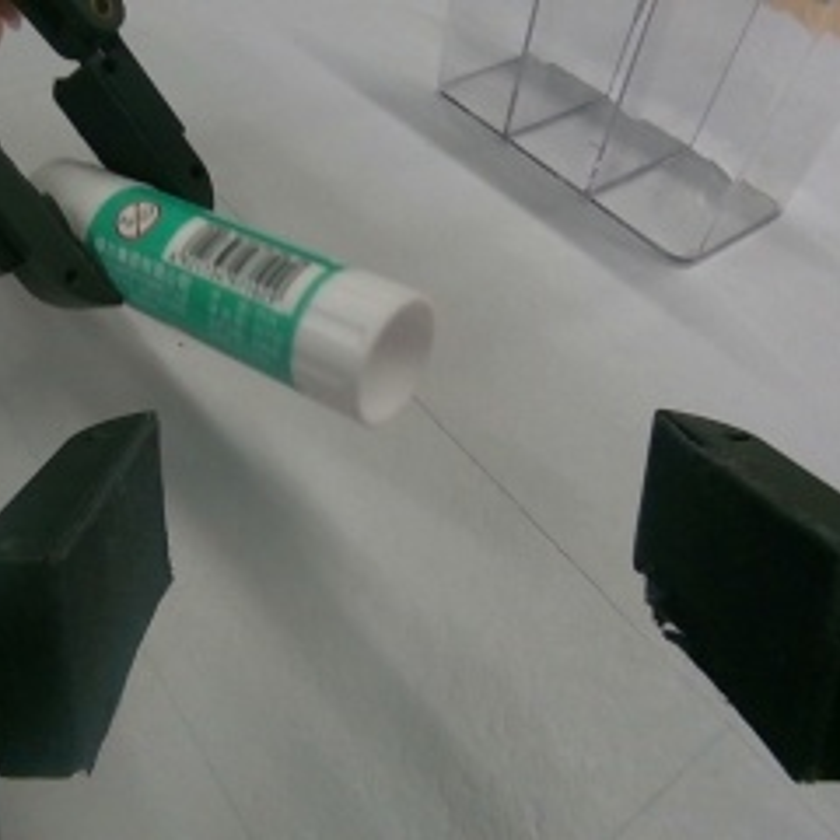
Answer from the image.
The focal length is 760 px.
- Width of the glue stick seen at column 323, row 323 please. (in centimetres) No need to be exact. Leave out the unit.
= 2
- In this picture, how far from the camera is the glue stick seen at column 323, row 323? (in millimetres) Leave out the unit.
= 129
